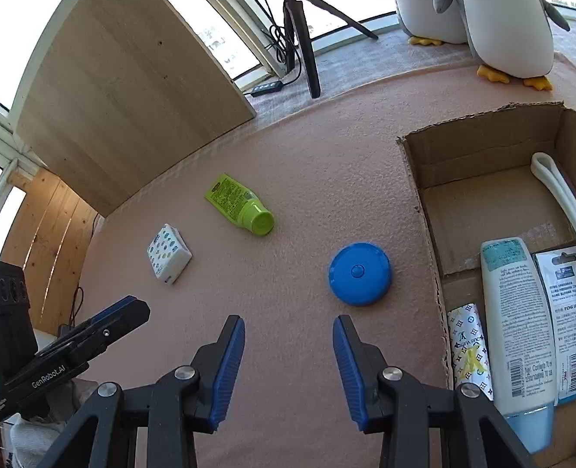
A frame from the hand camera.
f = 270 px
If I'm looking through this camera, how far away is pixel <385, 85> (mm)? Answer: 294 mm
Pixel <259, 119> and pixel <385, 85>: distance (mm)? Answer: 205 mm
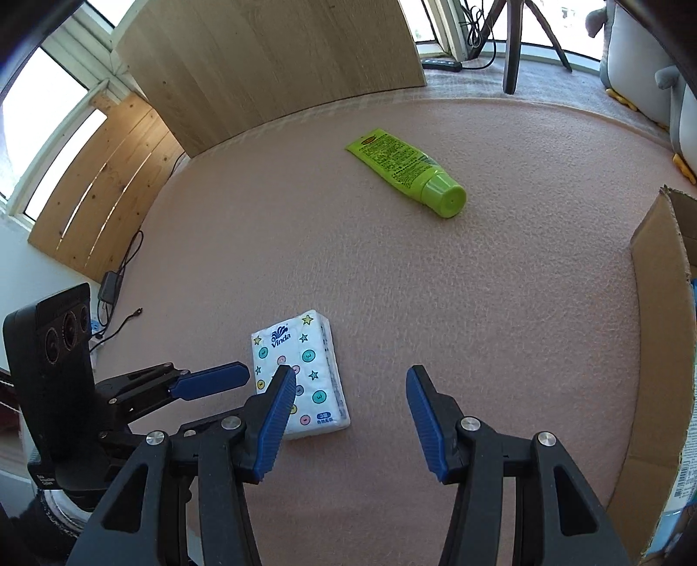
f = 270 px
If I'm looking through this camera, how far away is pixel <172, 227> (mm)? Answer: 373 mm
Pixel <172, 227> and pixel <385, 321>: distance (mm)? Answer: 406 mm
